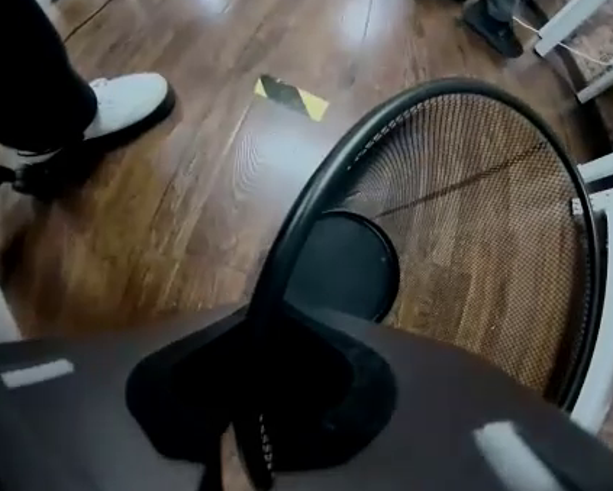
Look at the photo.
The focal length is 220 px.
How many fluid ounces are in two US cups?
16 fluid ounces
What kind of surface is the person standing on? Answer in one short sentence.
The person is standing on a brown wood-look floor.
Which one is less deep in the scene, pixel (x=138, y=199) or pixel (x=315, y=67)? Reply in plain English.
The nearer to the camera, of pixel (x=138, y=199) and pixel (x=315, y=67), is pixel (x=138, y=199).
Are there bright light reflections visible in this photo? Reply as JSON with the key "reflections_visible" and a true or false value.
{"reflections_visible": true}
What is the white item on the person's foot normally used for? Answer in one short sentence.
It is a shoe, worn to protect the foot when walking.
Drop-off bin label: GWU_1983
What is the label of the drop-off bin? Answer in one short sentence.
The drop-off bin label is GWU_1983.
